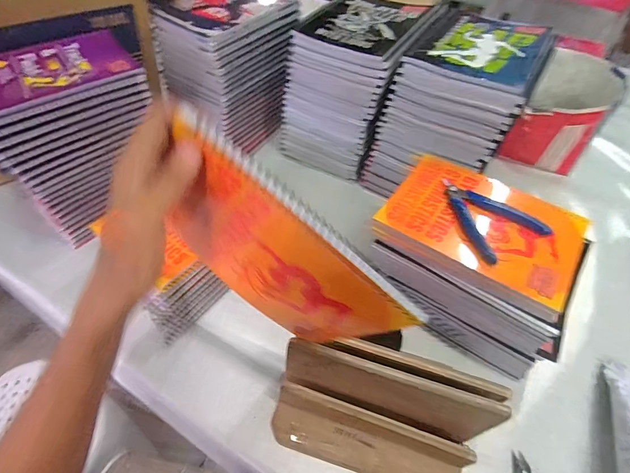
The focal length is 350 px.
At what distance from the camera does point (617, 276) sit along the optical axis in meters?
0.58

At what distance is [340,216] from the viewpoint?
0.68m

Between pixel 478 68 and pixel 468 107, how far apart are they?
4.7 cm

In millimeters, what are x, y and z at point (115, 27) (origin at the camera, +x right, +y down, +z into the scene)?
(-300, -312, 495)

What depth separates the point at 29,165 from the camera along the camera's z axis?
39.4cm

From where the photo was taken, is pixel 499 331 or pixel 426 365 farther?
pixel 499 331

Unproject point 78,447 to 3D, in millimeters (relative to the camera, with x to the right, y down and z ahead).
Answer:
(-184, 164, 254)

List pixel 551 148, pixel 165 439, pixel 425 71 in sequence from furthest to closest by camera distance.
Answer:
pixel 165 439
pixel 551 148
pixel 425 71

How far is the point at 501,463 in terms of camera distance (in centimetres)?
40.3

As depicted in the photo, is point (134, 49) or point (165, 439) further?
point (165, 439)

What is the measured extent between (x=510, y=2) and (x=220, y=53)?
3.252ft

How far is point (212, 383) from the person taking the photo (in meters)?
0.41

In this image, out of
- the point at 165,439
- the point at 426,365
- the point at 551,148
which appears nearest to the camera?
the point at 426,365

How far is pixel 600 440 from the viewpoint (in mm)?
421

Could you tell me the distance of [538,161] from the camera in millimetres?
685

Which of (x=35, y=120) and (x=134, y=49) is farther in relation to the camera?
(x=134, y=49)

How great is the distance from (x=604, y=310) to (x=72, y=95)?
2.518 feet

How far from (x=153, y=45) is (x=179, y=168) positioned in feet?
1.53

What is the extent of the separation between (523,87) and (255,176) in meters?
0.39

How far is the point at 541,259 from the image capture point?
406 millimetres

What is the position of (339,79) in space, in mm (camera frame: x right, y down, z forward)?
(33, -231, 531)

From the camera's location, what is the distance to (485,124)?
47.8 centimetres

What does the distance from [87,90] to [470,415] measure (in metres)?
0.55
